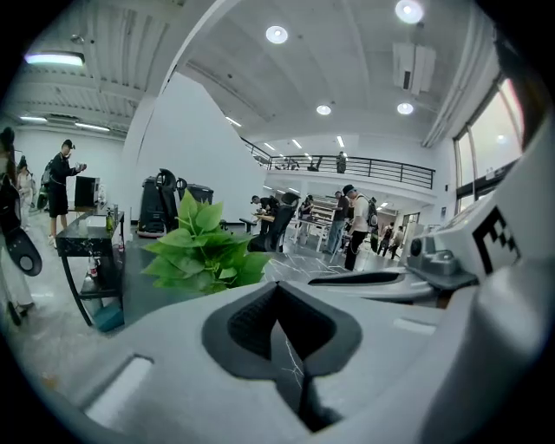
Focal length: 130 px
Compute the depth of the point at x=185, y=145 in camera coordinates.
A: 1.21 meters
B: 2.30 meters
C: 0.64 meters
B: 2.30 meters

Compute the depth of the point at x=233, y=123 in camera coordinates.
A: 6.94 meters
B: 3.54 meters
A: 6.94 meters

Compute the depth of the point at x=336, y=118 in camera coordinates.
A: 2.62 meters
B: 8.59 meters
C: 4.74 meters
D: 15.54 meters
C: 4.74 meters

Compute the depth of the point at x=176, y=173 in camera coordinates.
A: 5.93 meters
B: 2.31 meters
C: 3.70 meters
B: 2.31 meters

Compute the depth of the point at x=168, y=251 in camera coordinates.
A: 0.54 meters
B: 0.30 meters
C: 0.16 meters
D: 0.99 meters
C: 0.16 meters

